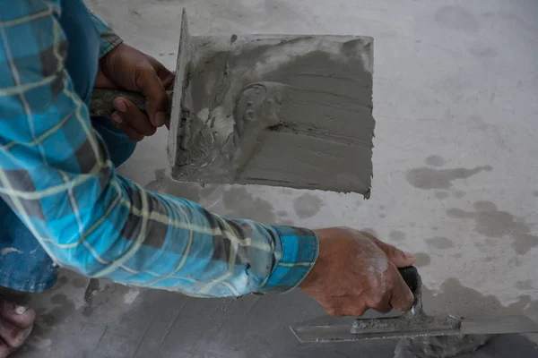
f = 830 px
Question: Could a parallel gripper set to 2 cm close around the trowel handle at (110, 95)? Yes or no?
Answer: no

Question: What is the true length of the plastering trowel at (267, 111), not its size in pixels? I need it in cm.
Answer: 36.8 cm

Question: Checking: how far is the trowel handle at (110, 95) from my camera right now? I need it in cm.
Answer: 105.6 cm

Question: Edge to edge, how wide is the plastering trowel at (267, 111)? I need it in cm.
Answer: 19.5 cm

